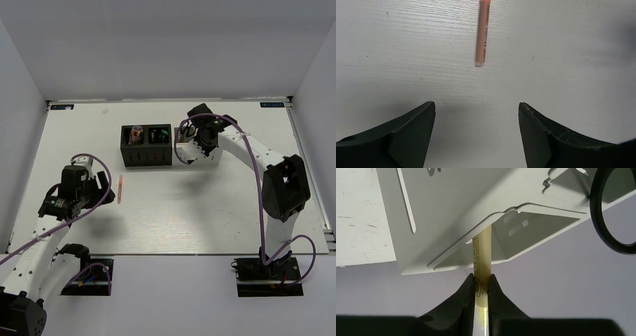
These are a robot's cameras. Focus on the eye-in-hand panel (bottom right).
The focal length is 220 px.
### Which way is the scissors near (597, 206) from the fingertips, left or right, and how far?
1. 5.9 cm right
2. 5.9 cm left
1.

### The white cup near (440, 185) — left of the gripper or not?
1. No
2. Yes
2.

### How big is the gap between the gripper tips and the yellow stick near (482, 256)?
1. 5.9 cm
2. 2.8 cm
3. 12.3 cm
2.

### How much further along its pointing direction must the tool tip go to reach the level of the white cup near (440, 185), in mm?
6 mm

